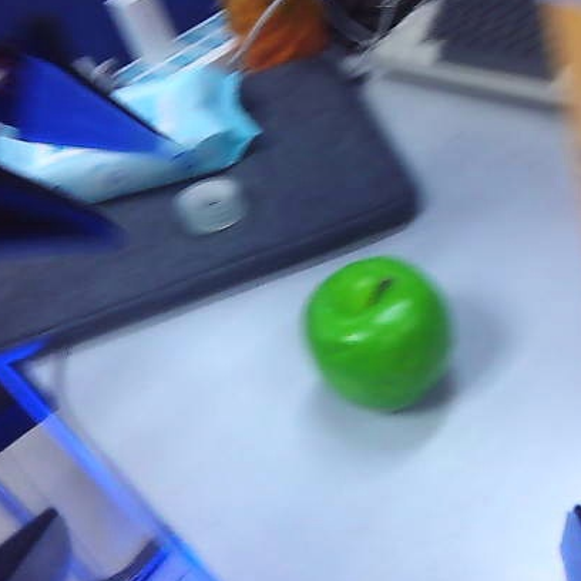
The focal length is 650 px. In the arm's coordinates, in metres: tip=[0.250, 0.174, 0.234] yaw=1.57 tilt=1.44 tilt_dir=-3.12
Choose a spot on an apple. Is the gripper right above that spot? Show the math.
Apple: at (379, 332)
Going straight down, the gripper lands: below the image
Offset right in the image ≈ -0.021 m
Offset up in the image ≈ 0.178 m
Image right, in the arm's axes = (cos(yaw), sin(yaw)) = (cos(1.57), sin(1.57)) = (0.001, 1.000)
Image up, in the arm's axes = (-sin(yaw), cos(yaw)) = (-1.000, 0.001)
Move = offset right × image right + offset up × image up = -0.021 × (0.001, 1.000) + 0.178 × (-1.000, 0.001) = (-0.178, -0.021) m
Target = tip + move = (0.250, 0.174) + (-0.178, -0.021) = (0.072, 0.153) m
Distance to move = √((-0.178)² + (-0.021)²) = 0.179 m
Lined up (within 0.02 m)? 0.179 ≥ 0.02, so no
